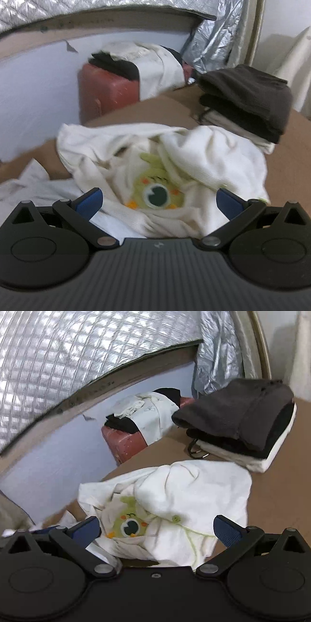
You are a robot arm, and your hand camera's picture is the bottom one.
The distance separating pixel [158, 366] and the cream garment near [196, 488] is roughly thirty-two inches.
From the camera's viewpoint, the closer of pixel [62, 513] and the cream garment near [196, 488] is the cream garment near [196, 488].
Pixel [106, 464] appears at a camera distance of thirty-eight inches.
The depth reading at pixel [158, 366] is thirty-five inches.
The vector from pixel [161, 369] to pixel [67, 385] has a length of twenty-one inches.
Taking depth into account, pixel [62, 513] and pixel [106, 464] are eighteen inches apart.
